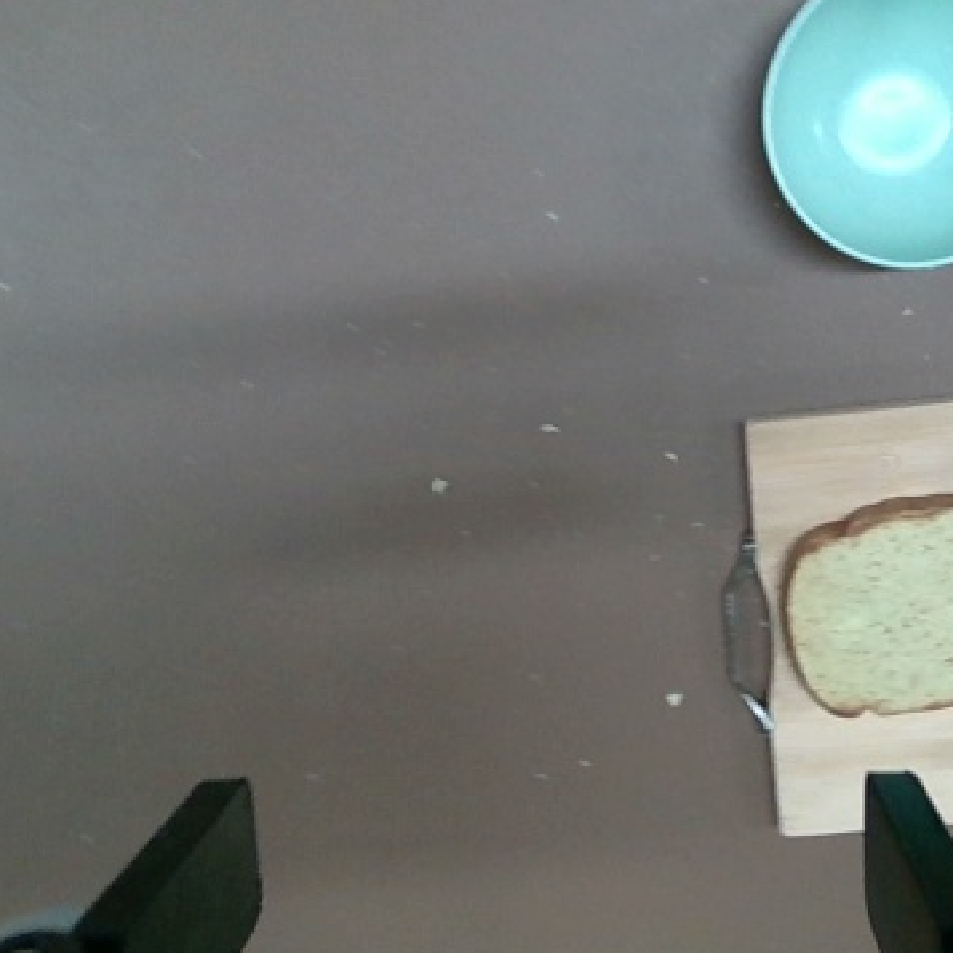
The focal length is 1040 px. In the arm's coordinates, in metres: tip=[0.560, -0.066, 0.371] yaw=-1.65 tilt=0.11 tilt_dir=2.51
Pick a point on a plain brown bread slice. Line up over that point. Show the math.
Plain brown bread slice: pixel (924, 599)
Going straight down, the gripper lands at: (646, 376)
Offset right in the picture ≈ 0.145 m
Offset up in the picture ≈ -0.115 m
Picture right, in the arm's axes = (cos(yaw), sin(yaw)) = (cos(-1.65), sin(-1.65)) = (-0.079, -0.997)
Picture up, in the arm's axes = (-sin(yaw), cos(yaw)) = (0.997, -0.079)
Move = offset right × picture right + offset up × picture up = 0.145 × (-0.079, -0.997) + (-0.115) × (0.997, -0.079) = (-0.126, -0.135) m
New position = tip + move = (0.560, -0.066) + (-0.126, -0.135) = (0.434, -0.201) m
Distance to move = √((-0.126)² + (-0.135)²) = 0.185 m
Lined up before the move (within 0.02 m)? 0.185 ≥ 0.02, so no
